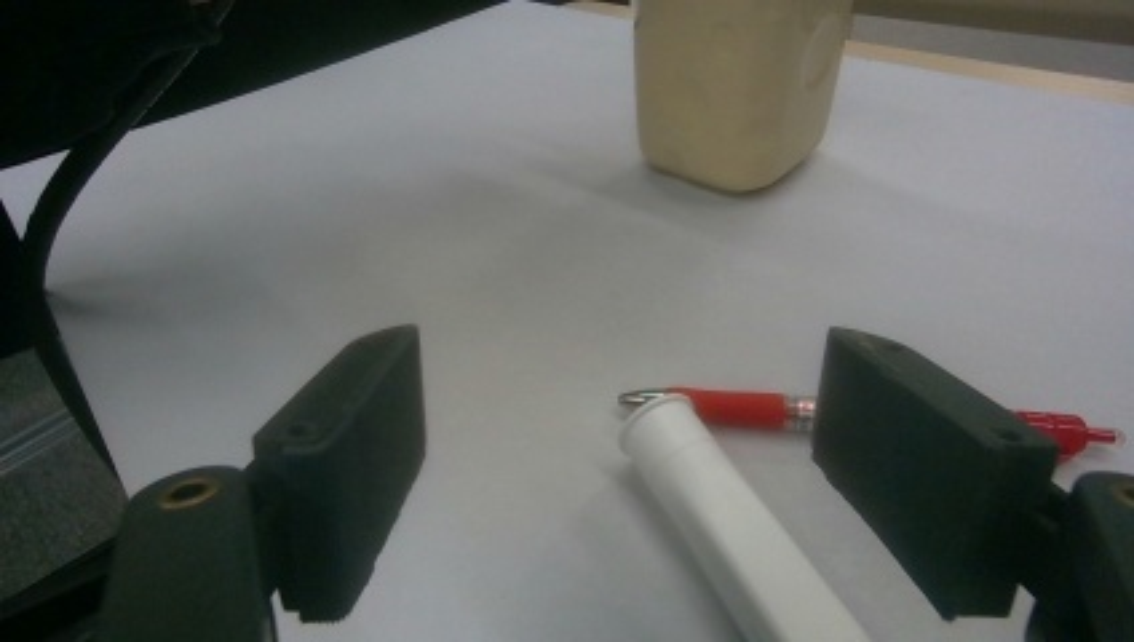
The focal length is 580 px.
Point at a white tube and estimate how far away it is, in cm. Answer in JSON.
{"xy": [784, 608], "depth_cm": 13.7}
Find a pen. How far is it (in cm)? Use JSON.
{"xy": [766, 410], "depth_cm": 19.0}
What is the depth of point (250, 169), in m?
0.381
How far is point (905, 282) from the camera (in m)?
0.243
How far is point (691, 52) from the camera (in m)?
0.269
